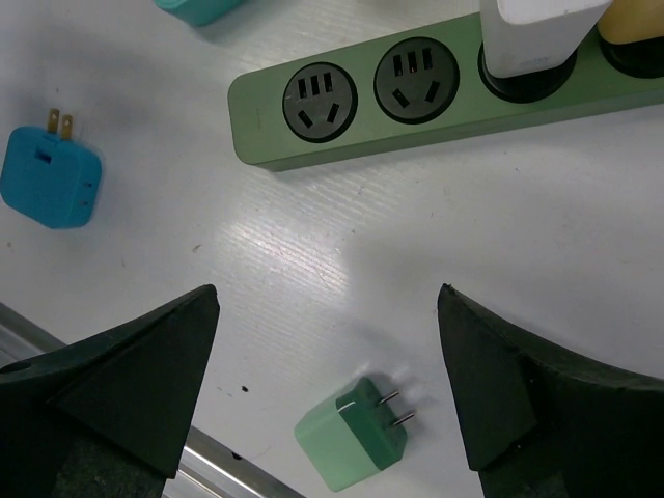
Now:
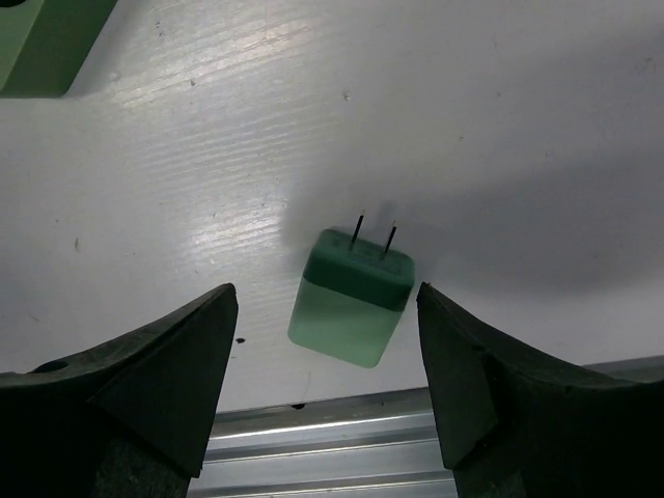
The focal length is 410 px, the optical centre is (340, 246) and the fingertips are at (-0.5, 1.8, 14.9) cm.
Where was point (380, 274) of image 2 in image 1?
[383, 437]
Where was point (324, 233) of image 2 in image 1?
[364, 380]
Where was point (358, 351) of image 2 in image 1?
[333, 473]
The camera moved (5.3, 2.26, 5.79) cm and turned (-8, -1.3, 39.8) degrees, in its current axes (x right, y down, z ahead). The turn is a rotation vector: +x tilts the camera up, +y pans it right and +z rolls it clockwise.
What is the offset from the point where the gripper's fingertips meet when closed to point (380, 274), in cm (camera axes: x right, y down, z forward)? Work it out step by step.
Same point in image 1: (383, 437)
Lens distortion: small
Without the rotation = (383, 437) rotated by (8, 1.3, -39.8) degrees = (479, 306)
Parallax in x = 479 − 380 = 99 px
Pixels from centre = 479 − 340 = 139 px
Depth = (focal length × move right − pixels from centre × move ahead) ÷ parallax = (410 × 5.3 − 139 × 5.79) ÷ 99 = (2173 − 804.81) ÷ 99 = 1368.19 ÷ 99 = 13.8 cm
Right of the camera = (x − centre x) × depth ÷ focal length = (380 − 340) × 13.8 ÷ 410 = 1.3 cm
Down from the camera = (y − centre y) × depth ÷ focal length = (274 − 246) × 13.8 ÷ 410 = 0.9 cm
From the fingertips = (right, down, depth) − fingertips = (1.3, 0.9, 13.8) − (-0.5, 1.8, 14.9) = (1.8, -0.9, -1.1) cm
Is that point where the fingertips would close? maybe
